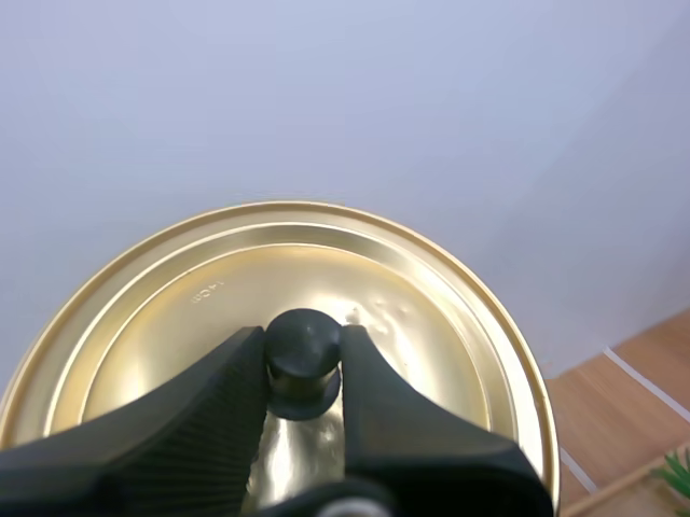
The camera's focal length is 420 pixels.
The camera is separated from the lid at (216, 312) by 18.0 cm.
The surface at (491, 340) appears at a camera distance of 17.6 cm.
The camera sees the surface at (411, 265) at a depth of 19.3 cm.
The distance from the camera to the surface at (188, 165) comes out to 27.1 cm.
Seen from the camera, the surface at (480, 344) lies at a depth of 17.8 cm.
Measured in 3D, the distance from the lid at (216, 312) to the surface at (61, 111) is 15.7 cm.
